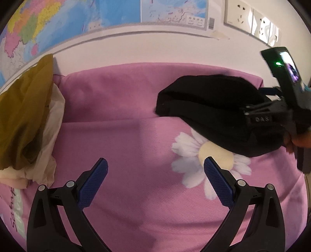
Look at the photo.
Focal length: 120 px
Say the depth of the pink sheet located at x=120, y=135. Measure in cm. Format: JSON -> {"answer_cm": 17.1}
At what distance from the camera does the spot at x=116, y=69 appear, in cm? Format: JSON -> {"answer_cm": 24.0}
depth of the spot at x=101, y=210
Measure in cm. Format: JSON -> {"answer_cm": 10.0}
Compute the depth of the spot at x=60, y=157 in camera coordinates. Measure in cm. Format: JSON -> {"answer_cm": 14.5}
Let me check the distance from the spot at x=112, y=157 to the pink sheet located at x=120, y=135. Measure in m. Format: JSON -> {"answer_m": 0.035}
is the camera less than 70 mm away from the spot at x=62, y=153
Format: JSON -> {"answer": false}
